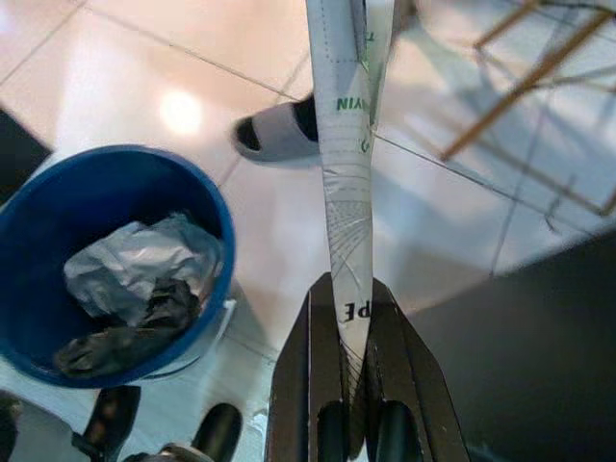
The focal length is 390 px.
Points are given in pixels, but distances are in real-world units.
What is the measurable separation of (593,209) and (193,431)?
930 mm

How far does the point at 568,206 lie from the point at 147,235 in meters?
0.86

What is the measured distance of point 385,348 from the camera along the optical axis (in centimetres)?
7.4

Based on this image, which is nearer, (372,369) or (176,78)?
(372,369)

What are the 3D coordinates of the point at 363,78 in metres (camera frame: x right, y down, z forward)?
(0.011, -0.028, 0.074)

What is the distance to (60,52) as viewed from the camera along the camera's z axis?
939mm

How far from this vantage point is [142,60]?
37.23 inches

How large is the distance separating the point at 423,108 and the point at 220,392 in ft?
2.45

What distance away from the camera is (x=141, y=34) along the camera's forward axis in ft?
3.20

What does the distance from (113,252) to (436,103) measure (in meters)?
0.77

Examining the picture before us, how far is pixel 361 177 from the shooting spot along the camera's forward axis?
7.4cm

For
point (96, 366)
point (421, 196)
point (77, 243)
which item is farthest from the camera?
point (421, 196)

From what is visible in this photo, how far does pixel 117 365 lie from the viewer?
1.356 ft

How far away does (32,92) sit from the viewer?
886 mm

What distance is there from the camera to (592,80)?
0.96 m

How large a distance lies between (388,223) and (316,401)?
2.464 ft

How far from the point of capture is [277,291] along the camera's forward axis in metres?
0.72

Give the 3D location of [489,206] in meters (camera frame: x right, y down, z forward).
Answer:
(0.397, -0.040, 0.841)

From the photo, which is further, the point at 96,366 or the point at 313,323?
the point at 96,366

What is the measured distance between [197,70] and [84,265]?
0.56 meters

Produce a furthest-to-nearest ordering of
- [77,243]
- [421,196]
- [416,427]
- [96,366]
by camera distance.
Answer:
[421,196]
[77,243]
[96,366]
[416,427]

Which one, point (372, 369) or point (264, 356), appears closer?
point (372, 369)

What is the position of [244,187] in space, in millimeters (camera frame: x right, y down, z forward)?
(-127, -78, 799)
